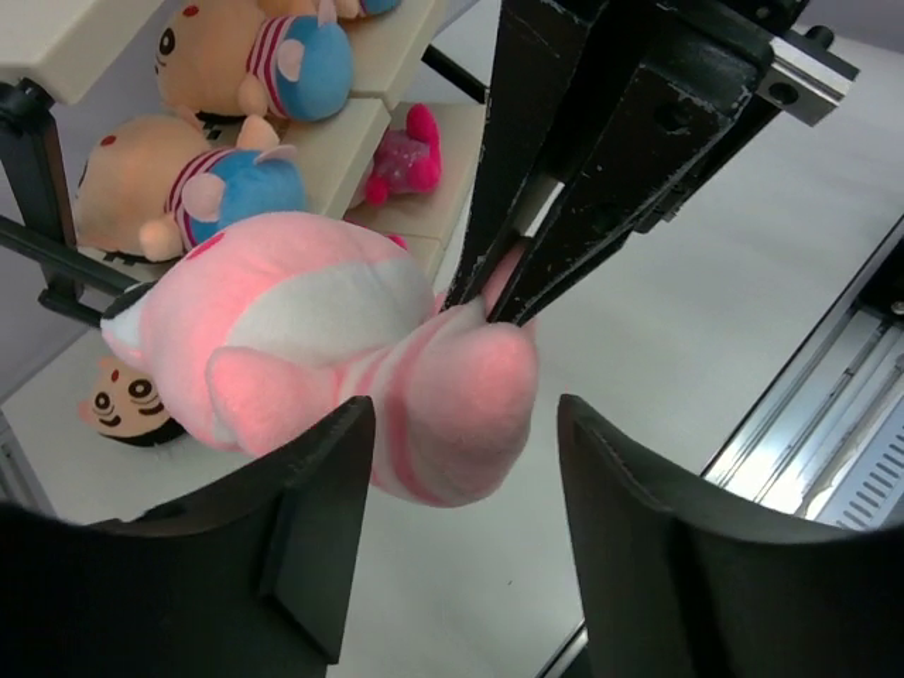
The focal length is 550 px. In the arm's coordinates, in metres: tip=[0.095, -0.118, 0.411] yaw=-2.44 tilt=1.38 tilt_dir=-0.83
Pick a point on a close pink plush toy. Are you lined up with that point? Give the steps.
Close pink plush toy: pixel (305, 314)
Where the gripper would land if lowered straight down: (462, 410)
Error right in the picture ~ -0.052 m
Error up in the picture ~ 0.037 m
Picture right, in the arm's axes = (cos(yaw), sin(yaw)) = (cos(-2.44), sin(-2.44)) = (-0.764, -0.645)
Picture up, in the arm's axes = (-sin(yaw), cos(yaw)) = (0.645, -0.764)
Move = error right * picture right + error up * picture up = -0.052 * (-0.764, -0.645) + 0.037 * (0.645, -0.764) = (0.064, 0.005) m
New position = tip + move = (0.095, -0.118) + (0.064, 0.005) = (0.159, -0.113) m
Distance to move = sqrt(0.064**2 + 0.005**2) = 0.064 m
Lined up (within 0.02 m)? 0.064 >= 0.02, so no
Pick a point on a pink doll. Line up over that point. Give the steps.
Pink doll: pixel (230, 60)
Where the gripper would land if lowered straight down: (462, 410)
Error right in the picture ~ -0.205 m
Error up in the picture ~ 0.340 m
Picture right, in the arm's axes = (cos(yaw), sin(yaw)) = (cos(-2.44), sin(-2.44)) = (-0.764, -0.645)
Picture up, in the arm's axes = (-sin(yaw), cos(yaw)) = (0.645, -0.764)
Move = error right * picture right + error up * picture up = -0.205 * (-0.764, -0.645) + 0.340 * (0.645, -0.764) = (0.376, -0.128) m
New position = tip + move = (0.095, -0.118) + (0.376, -0.128) = (0.471, -0.246) m
Distance to move = sqrt(0.376**2 + (-0.128)**2) = 0.397 m
Already lined up (within 0.02 m)? 0.397 >= 0.02, so no
